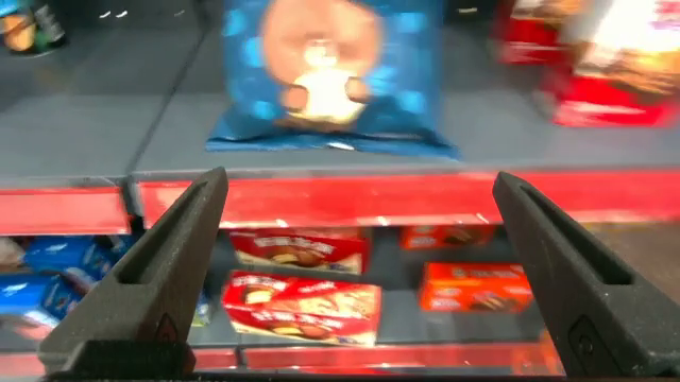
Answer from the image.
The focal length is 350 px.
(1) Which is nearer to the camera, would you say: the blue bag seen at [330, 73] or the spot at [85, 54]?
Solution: the blue bag seen at [330, 73]
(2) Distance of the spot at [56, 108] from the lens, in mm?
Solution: around 345 mm
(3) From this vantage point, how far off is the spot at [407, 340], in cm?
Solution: around 60.2 cm
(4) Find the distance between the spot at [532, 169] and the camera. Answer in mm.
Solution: around 281 mm
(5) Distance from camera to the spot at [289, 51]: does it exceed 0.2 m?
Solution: yes
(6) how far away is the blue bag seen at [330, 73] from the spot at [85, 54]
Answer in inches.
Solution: around 13.9 in
